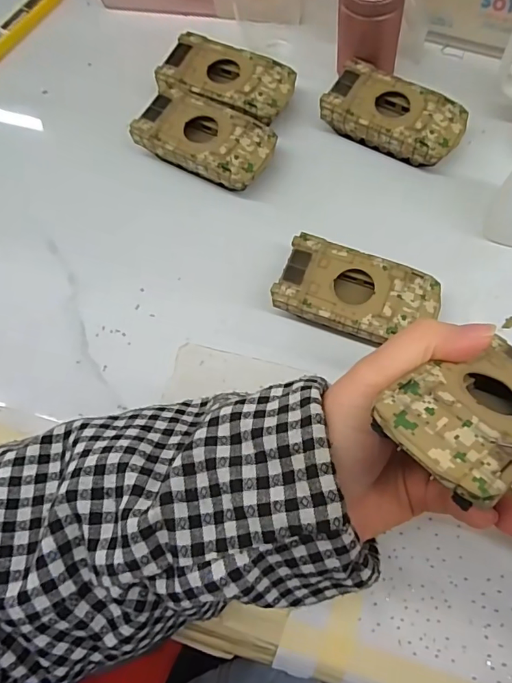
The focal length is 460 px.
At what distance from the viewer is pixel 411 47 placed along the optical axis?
1.179 ft

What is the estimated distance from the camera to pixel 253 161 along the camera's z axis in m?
0.326

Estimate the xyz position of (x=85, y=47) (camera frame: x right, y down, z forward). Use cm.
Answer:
(-13.7, -24.1, 41.8)

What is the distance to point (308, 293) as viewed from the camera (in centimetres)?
27.9

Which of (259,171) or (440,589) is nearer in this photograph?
(440,589)

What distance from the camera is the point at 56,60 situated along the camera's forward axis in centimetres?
41.6

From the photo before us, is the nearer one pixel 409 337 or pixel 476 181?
pixel 409 337

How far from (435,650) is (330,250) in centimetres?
23.1

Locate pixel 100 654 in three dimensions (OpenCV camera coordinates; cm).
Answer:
(-6.9, 14.1, 20.7)

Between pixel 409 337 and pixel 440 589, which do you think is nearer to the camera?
pixel 409 337

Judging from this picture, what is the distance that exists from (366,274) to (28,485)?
209 millimetres

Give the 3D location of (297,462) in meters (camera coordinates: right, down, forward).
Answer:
(0.016, 0.044, 0.165)

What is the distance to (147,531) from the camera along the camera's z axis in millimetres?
172

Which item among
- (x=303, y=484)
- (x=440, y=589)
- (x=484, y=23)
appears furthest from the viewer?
(x=484, y=23)

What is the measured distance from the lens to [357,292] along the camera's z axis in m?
0.277

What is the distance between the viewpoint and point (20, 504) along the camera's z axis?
20.5cm

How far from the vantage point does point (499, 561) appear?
0.231 meters

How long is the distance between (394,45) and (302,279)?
8.02 inches

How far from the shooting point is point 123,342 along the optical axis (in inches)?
12.26

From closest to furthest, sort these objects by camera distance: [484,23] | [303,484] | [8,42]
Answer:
1. [303,484]
2. [484,23]
3. [8,42]

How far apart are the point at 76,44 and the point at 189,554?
426 mm

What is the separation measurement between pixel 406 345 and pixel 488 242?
178 millimetres

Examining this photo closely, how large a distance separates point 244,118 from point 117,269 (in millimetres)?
138
